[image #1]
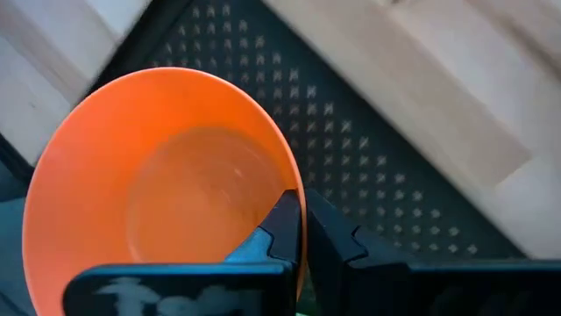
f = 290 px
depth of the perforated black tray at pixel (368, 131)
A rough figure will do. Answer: around 181 mm
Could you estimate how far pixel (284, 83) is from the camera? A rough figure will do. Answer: around 187 mm
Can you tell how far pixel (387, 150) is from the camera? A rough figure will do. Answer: around 180 mm
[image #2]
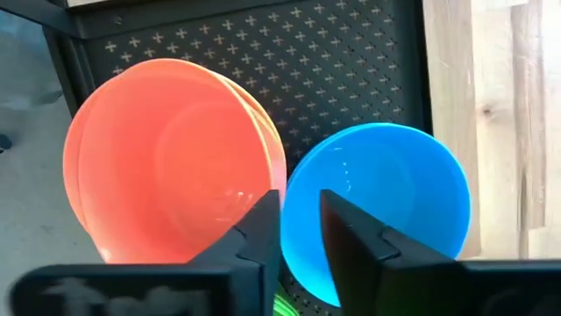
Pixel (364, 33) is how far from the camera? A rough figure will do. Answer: around 202 mm
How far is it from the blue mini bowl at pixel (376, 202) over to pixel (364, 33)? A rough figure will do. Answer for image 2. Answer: around 125 mm
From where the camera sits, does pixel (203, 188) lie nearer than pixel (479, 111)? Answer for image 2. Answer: yes
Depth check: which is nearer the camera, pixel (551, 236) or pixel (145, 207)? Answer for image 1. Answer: pixel (145, 207)
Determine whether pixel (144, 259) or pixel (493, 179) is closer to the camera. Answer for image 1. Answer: pixel (144, 259)
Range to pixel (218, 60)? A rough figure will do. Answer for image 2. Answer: around 198 mm
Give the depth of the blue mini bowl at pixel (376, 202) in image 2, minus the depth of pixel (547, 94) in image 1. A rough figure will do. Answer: 59 mm
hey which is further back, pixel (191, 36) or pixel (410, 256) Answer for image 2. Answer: pixel (191, 36)
